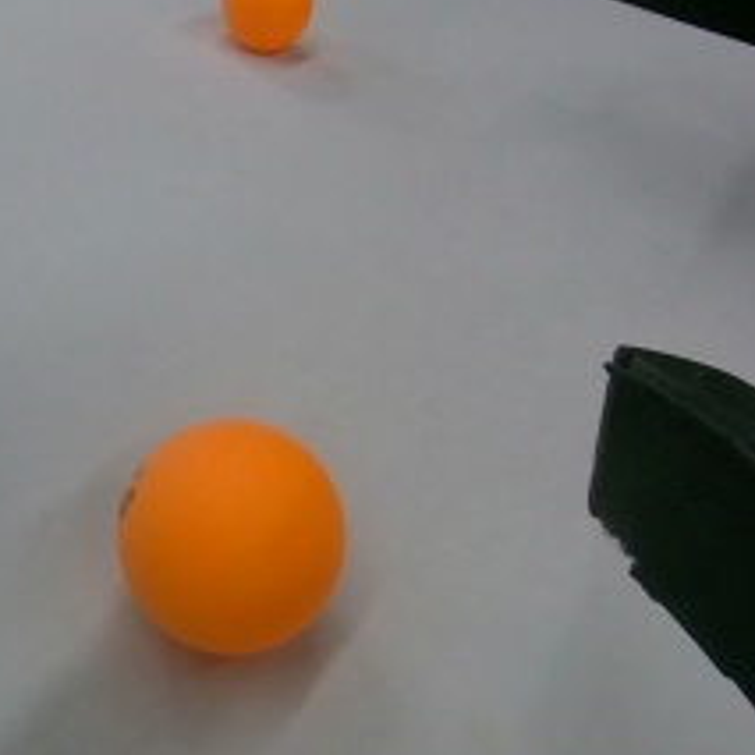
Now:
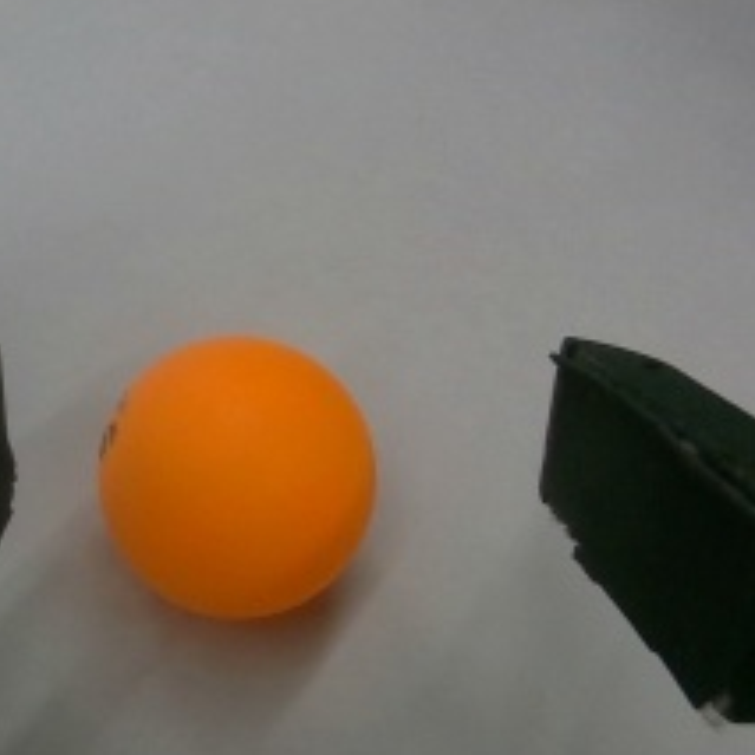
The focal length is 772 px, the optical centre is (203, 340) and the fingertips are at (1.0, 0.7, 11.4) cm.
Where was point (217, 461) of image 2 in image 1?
[217, 514]
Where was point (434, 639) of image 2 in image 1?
[405, 681]
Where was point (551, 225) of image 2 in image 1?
[502, 327]
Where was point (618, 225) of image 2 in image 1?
[561, 327]
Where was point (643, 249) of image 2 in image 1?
[583, 348]
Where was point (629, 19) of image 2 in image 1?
[565, 153]
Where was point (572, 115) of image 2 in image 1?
[519, 232]
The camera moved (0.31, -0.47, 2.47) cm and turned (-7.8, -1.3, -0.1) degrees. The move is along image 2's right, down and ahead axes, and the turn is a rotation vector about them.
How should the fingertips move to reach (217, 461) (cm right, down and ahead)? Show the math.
Same point in image 1: (217, 514)
Lens distortion: small
Corrected for the turn = (217, 514) rotated by (7.8, 1.3, 0.1) degrees = (234, 406)
Disparity in y = 406 - 461 = -55 px
Pixels from centre = 406 - 340 = 66 px
Depth = (focal length · move down - pixels from centre · move ahead) / disparity = (772 · (-0.47) - 66 · 2.47) / (-55) = (-362.84 - 163.02) / (-55) = -525.86 / (-55) = 9.6 cm
Right of the camera = (x - centre x) · depth / focal length = (217 - 203) · 9.6 / 772 = 0.2 cm
Down from the camera = (y - centre y) · depth / focal length = (461 - 340) · 9.6 / 772 = 1.5 cm
From the fingertips = (right, down, depth) - fingertips = (0.2, 1.5, 9.6) - (1.0, 0.7, 11.4) = (-0.8, 0.8, -1.8) cm
If I closed now, would that point be between the fingertips? yes
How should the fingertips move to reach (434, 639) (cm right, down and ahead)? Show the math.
Same point in image 1: (405, 681)
Lens distortion: small
Corrected for the turn = (405, 681) rotated by (7.8, 1.3, 0.1) degrees = (413, 564)
Disparity in y = 564 - 639 = -75 px
Pixels from centre = 564 - 340 = 224 px
Depth = (focal length · move down - pixels from centre · move ahead) / disparity = (772 · (-0.47) - 224 · 2.47) / (-75) = (-362.84 - 553.28) / (-75) = -916.12 / (-75) = 12.2 cm
Right of the camera = (x - centre x) · depth / focal length = (434 - 203) · 12.2 / 772 = 3.7 cm
Down from the camera = (y - centre y) · depth / focal length = (639 - 340) · 12.2 / 772 = 4.7 cm
From the fingertips = (right, down, depth) - fingertips = (3.7, 4.7, 12.2) - (1.0, 0.7, 11.4) = (2.7, 4.0, 0.8) cm
If I closed now, would that point be between the fingertips? no
